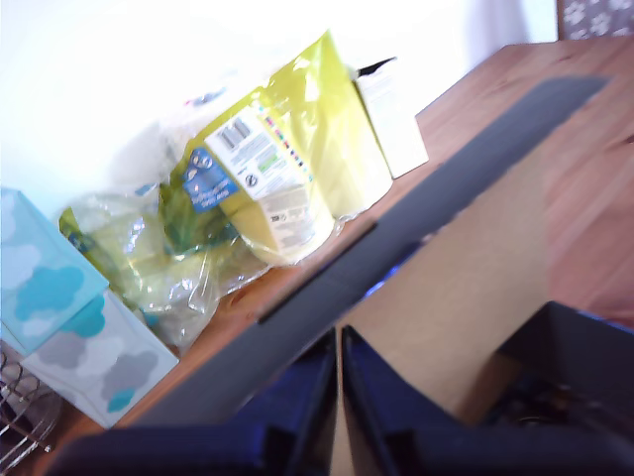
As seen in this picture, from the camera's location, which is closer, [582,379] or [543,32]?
[582,379]

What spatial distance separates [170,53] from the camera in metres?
0.536

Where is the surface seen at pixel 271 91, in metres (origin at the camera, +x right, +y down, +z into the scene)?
(-0.056, -0.165, 0.487)

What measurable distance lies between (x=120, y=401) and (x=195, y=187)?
0.808 ft

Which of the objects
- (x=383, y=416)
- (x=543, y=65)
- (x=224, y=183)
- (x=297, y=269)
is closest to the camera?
(x=383, y=416)

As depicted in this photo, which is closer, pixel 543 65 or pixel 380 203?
pixel 380 203

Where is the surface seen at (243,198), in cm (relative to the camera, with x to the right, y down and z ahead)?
(-8.7, -4.8, 48.1)

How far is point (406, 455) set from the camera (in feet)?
0.197

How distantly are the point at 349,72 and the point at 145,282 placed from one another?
353 millimetres

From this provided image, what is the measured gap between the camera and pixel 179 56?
543 mm

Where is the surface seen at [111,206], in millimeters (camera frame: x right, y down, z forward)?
(-236, -41, 499)

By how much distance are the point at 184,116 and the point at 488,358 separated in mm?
400

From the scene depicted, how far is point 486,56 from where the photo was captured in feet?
2.770

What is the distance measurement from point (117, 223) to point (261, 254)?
16.7cm

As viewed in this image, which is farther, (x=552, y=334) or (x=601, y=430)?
(x=552, y=334)

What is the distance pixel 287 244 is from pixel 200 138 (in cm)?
16.2

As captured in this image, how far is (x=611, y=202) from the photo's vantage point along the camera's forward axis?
42.0 centimetres

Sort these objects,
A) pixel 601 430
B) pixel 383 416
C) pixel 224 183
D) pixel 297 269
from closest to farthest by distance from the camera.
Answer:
pixel 383 416
pixel 601 430
pixel 224 183
pixel 297 269

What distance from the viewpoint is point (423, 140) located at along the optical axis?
69.3 centimetres

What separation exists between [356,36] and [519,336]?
1.854ft

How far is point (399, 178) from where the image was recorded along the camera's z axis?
2.059 feet

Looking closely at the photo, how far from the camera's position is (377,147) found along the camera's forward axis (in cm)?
59.6

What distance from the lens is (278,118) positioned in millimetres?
485
